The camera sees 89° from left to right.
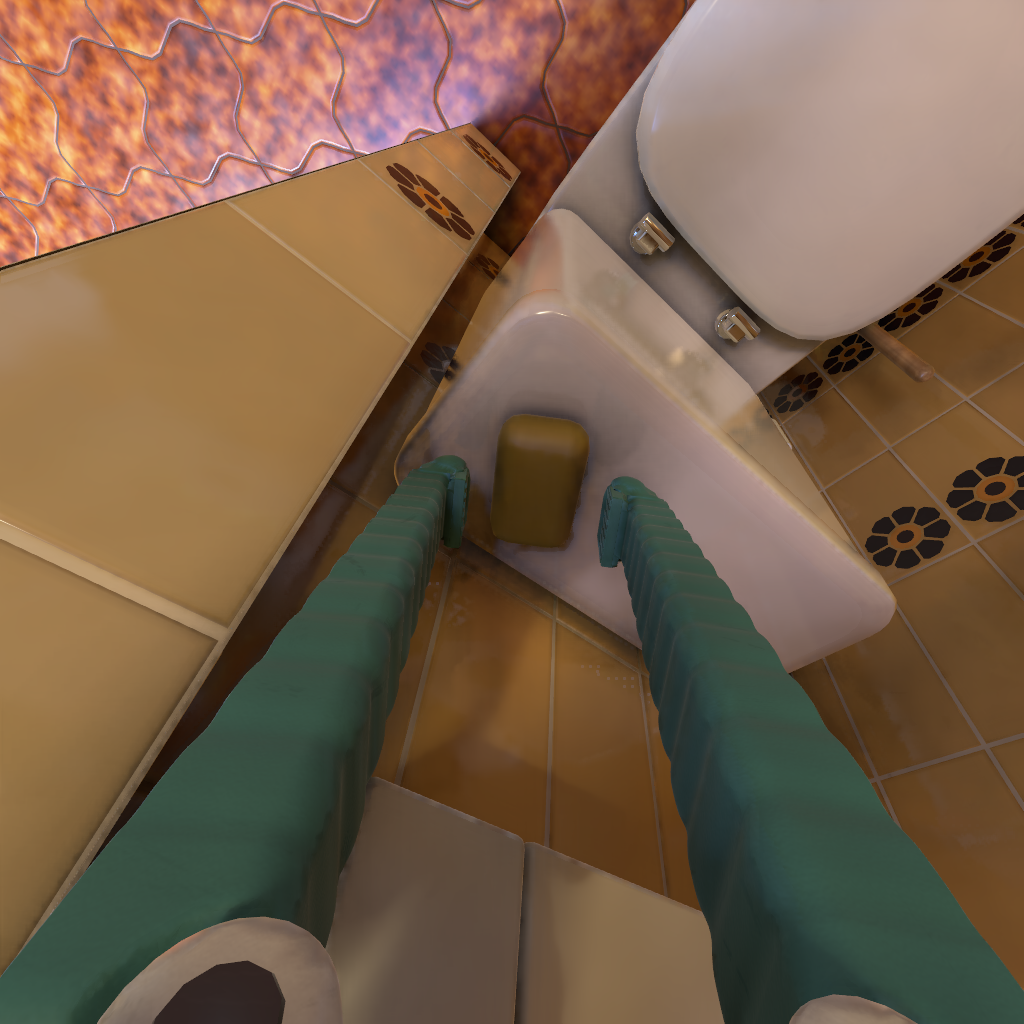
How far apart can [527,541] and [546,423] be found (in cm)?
8.0

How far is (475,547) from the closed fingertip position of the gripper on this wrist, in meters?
0.120

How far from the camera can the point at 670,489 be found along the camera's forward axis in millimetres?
338

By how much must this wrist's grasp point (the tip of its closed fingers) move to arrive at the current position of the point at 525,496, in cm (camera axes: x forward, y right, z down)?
(0.9, -0.5, -0.7)

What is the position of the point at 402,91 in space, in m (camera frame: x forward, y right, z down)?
(0.855, -0.179, -0.688)

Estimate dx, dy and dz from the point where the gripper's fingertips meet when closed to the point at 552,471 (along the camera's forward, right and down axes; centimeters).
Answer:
(-0.4, 1.0, -2.1)

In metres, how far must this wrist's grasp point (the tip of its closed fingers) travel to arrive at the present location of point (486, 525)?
0.076

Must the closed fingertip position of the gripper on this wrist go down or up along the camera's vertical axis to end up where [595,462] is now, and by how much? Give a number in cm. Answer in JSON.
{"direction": "up", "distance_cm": 2.9}

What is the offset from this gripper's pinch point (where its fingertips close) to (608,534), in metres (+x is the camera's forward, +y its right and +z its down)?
(-0.033, 0.037, 0.014)

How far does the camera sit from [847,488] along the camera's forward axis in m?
0.758

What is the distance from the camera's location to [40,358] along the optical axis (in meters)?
0.144

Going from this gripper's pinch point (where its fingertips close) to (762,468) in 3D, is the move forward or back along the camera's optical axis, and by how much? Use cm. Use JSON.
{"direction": "forward", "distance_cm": 4.7}

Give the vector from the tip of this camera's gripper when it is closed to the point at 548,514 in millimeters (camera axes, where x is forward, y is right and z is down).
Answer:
(16, 9, 3)

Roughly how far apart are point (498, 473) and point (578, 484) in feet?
0.157

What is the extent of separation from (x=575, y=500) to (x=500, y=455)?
0.054m

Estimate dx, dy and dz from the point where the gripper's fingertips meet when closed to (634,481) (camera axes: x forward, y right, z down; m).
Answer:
(-0.012, 0.055, -0.015)

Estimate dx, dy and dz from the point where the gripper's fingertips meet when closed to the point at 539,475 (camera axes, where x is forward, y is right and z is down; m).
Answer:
(-0.001, 0.003, -0.019)

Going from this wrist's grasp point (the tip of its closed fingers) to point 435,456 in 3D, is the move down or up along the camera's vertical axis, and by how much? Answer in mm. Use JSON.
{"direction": "up", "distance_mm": 34}

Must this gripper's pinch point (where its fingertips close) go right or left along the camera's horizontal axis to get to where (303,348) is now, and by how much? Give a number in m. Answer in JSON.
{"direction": "left", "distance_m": 0.102}

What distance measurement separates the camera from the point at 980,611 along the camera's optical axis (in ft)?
1.780
